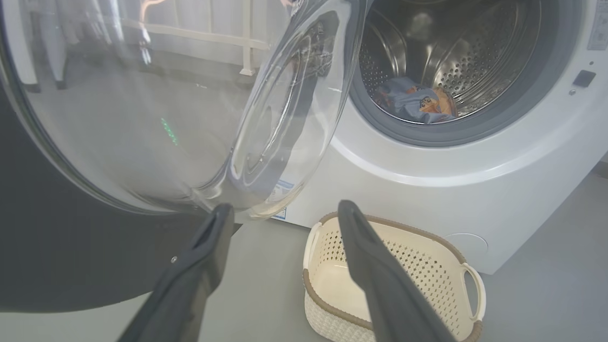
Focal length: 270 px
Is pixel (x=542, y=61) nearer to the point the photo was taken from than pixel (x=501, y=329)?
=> Yes
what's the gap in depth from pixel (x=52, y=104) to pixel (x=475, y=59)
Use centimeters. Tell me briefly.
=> I'd say 54.6 cm.
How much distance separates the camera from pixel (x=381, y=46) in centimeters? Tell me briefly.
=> The camera is 69.5 cm from pixel (x=381, y=46).
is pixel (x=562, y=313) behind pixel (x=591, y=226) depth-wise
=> No
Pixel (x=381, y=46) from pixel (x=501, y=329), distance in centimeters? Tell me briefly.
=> ~67.8 cm
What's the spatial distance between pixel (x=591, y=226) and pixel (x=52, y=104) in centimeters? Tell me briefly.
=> 125.3 cm
